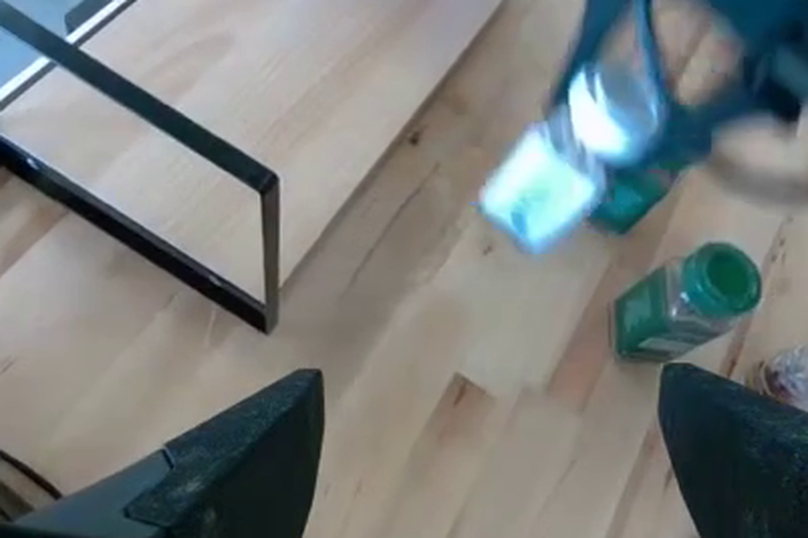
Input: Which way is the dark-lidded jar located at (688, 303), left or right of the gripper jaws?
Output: Right
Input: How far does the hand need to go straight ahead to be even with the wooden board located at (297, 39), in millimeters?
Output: ~382 millimeters
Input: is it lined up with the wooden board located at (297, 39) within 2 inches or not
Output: No
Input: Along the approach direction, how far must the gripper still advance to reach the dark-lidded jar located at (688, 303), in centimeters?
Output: ~25.5 centimeters
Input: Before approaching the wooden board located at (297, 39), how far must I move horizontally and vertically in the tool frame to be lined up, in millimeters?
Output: 100 millimeters left / 58 millimeters up
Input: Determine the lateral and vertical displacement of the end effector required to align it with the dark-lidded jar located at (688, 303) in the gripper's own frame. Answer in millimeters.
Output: 142 millimeters right / 86 millimeters down
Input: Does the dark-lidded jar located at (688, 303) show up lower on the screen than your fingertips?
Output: No
